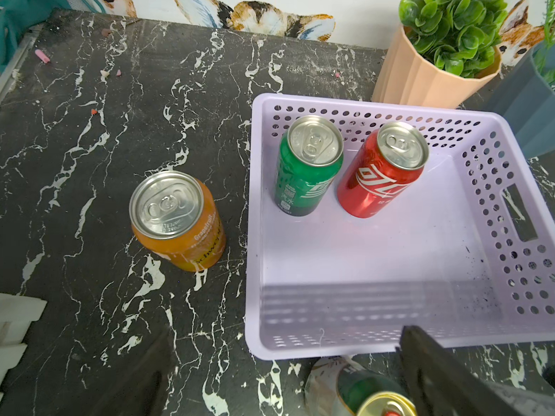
### Could you tell me how far apart the orange can at (177,221) and the spot at (150,286) really are? Use cm.
13.0 centimetres

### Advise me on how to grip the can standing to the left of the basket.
Grip its sides gently, without crushing it.

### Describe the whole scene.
A light purple plastic basket holding a green can and a red can sits on a dark surface with white marble-like veins. An orange can stands to the left of the basket, and another can with a gold-rimmed top is partly visible at the bottom edge. Potted greenery stands behind the basket at the upper right.

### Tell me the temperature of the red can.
Can't tell from the photo.

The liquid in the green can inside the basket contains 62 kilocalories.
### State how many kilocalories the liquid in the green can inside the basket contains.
It contains 62 kilocalories.

